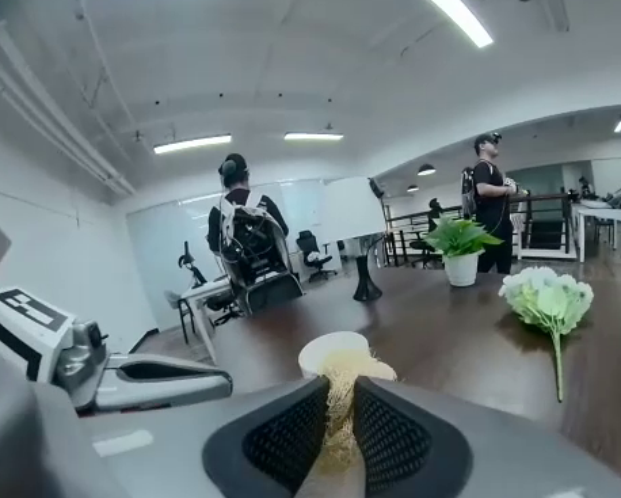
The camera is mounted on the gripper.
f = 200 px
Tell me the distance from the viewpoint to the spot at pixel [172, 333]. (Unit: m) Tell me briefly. I'd estimate 3.28m.
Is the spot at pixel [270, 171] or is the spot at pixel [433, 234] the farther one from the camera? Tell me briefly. I think the spot at pixel [270, 171].
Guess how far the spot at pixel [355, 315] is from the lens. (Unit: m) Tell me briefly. It's roughly 0.50m from the lens.
